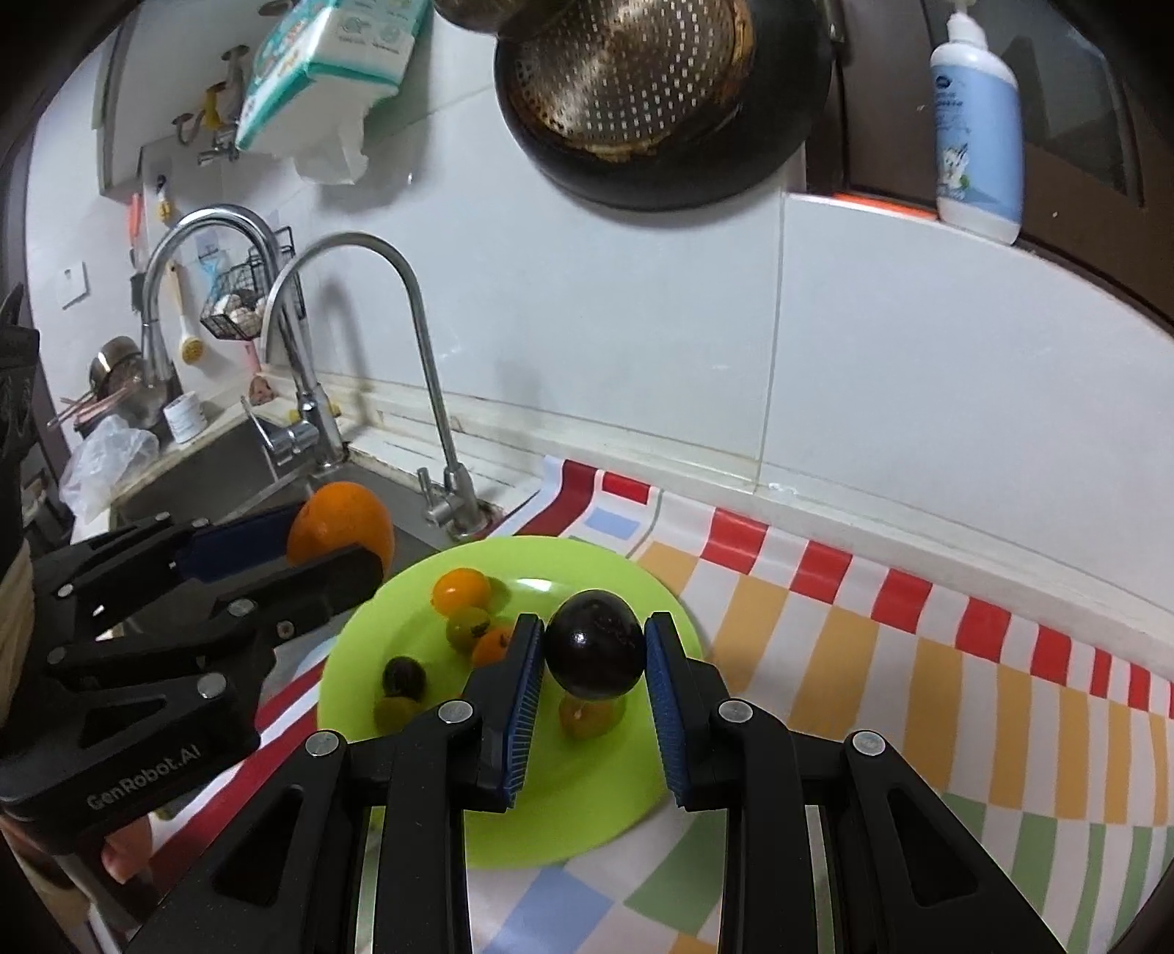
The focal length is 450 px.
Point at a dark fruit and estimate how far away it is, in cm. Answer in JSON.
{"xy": [593, 643], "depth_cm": 10.7}
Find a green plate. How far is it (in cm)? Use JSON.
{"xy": [588, 789], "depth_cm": 18.1}
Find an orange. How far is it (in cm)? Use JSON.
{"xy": [344, 514], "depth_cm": 13.0}
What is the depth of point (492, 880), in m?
0.150
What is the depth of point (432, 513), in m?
0.346
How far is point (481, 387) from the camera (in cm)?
43.2
